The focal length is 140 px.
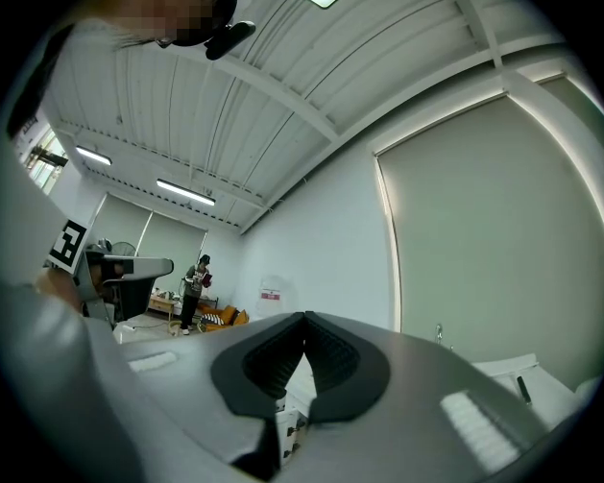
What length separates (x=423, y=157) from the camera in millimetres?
883

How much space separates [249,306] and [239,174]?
7.629 ft

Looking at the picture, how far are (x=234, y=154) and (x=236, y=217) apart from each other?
7.197ft

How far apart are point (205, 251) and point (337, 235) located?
386.4cm

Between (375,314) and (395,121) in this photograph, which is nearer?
(375,314)

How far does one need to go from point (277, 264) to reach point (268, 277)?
0.421 metres

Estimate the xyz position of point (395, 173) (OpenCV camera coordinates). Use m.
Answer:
(0.827, -0.609, 1.090)

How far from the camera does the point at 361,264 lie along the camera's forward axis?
38.15 inches

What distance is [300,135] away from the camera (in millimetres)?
1552

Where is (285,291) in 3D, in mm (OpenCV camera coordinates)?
(-184, 561, 1577)

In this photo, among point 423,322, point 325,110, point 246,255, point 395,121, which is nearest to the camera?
point 423,322

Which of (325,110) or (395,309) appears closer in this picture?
(395,309)

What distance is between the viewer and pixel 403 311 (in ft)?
2.509

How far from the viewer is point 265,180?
2.351 metres

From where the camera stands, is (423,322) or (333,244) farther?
(333,244)

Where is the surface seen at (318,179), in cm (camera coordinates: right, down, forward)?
(21.1, -81.7, 180.3)

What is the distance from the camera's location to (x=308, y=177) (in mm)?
2031

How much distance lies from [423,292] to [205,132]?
2836mm

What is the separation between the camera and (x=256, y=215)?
3.167 metres

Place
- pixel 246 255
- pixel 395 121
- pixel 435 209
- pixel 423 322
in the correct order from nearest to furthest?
1. pixel 423 322
2. pixel 435 209
3. pixel 395 121
4. pixel 246 255

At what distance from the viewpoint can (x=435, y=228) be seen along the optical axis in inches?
29.42

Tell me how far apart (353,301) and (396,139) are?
152.3 centimetres

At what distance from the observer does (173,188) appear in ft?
6.645
